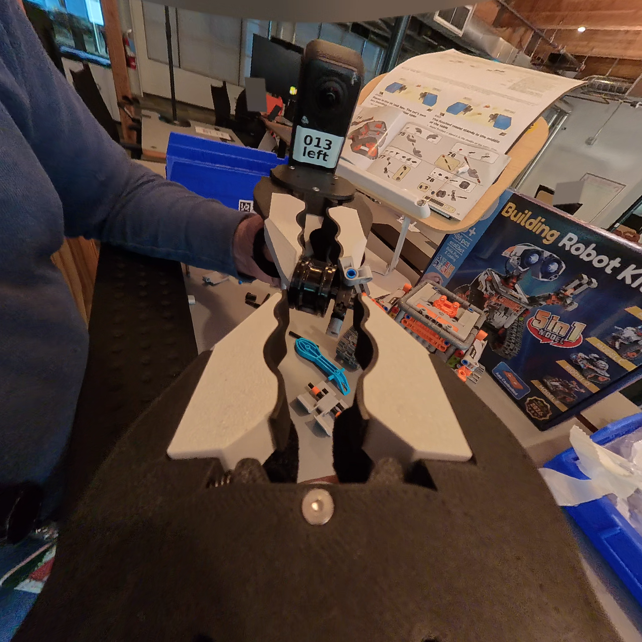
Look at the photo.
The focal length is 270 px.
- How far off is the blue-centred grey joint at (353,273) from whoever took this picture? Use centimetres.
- 14.4 centimetres.
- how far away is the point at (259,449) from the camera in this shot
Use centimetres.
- 7.0 centimetres.
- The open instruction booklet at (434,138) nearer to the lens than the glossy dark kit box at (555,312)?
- No.
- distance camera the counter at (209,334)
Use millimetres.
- 344 millimetres.
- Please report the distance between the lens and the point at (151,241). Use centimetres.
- 34.2 centimetres.
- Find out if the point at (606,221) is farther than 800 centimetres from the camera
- No.
